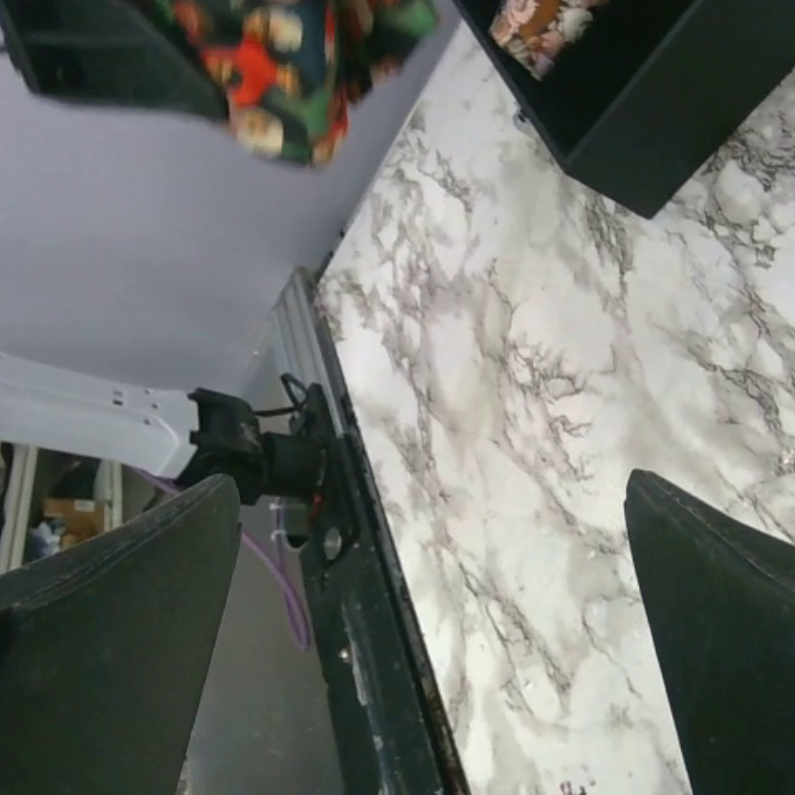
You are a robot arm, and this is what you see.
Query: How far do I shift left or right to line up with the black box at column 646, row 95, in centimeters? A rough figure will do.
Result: right 10
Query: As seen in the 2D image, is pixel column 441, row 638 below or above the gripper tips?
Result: below
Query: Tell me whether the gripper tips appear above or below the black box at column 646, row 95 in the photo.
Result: below
